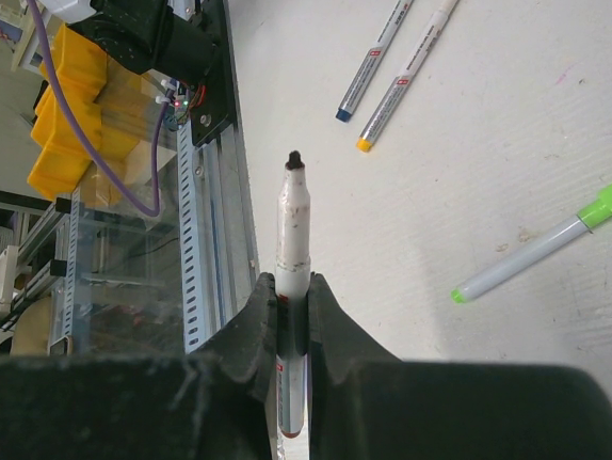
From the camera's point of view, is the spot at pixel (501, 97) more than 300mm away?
no

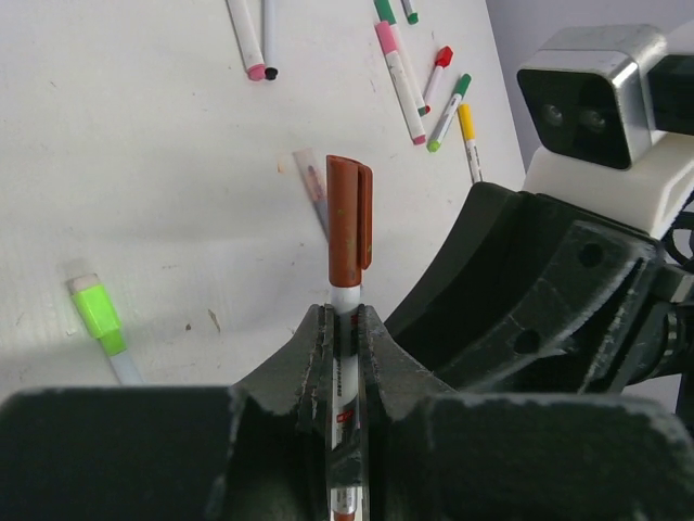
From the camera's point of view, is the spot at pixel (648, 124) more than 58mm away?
yes

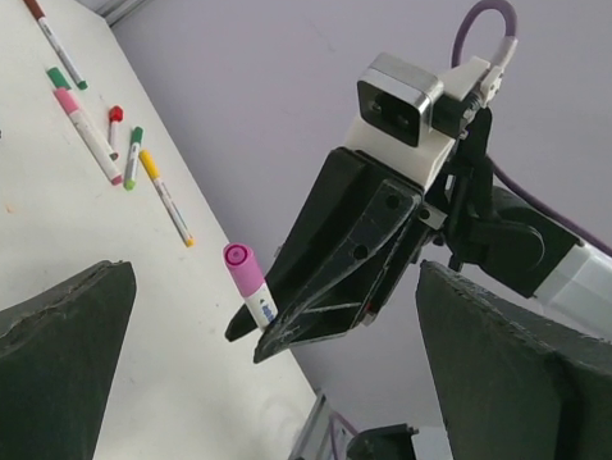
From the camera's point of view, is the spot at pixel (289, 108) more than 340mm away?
yes

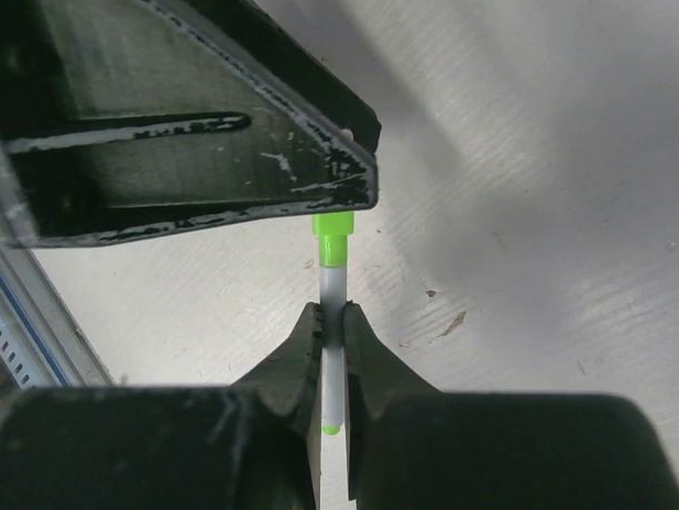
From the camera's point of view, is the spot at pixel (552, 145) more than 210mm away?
no

